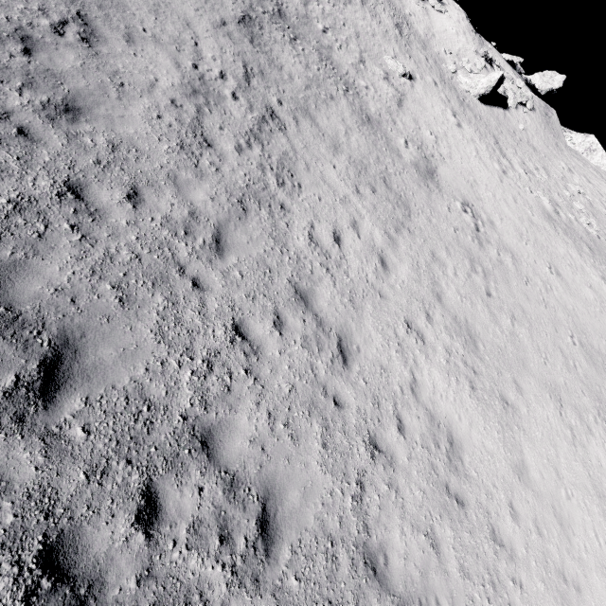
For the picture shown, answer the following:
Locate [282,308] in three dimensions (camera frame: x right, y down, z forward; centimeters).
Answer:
(-50, 13, 742)

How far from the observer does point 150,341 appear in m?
5.36

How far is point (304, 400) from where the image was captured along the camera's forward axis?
6605 millimetres

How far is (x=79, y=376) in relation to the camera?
178 inches

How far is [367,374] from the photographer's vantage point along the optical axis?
314 inches

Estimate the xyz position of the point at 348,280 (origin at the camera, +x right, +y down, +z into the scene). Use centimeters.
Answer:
(141, -68, 928)

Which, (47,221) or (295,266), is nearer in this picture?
(47,221)

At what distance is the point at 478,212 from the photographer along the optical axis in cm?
1609

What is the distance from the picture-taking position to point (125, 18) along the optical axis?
895 cm

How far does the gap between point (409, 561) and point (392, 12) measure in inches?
1357

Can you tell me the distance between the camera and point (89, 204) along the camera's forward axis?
5.81m

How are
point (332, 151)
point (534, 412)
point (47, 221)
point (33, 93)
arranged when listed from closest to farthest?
point (47, 221), point (33, 93), point (534, 412), point (332, 151)

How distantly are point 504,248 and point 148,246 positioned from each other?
16.2 m

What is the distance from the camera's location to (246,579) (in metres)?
4.62

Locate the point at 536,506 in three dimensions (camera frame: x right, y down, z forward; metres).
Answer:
(6.69, 5.82, 8.69)

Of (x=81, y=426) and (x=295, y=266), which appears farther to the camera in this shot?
(x=295, y=266)

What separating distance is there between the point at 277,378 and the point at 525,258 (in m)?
15.8

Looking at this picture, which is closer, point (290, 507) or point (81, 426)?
point (81, 426)

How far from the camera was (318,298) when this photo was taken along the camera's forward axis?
8281 millimetres

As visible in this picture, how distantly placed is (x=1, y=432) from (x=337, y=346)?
6221 millimetres

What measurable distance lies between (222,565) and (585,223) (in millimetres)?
29363

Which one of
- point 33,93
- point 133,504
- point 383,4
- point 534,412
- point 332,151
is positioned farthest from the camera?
point 383,4

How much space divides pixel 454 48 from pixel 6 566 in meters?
39.6
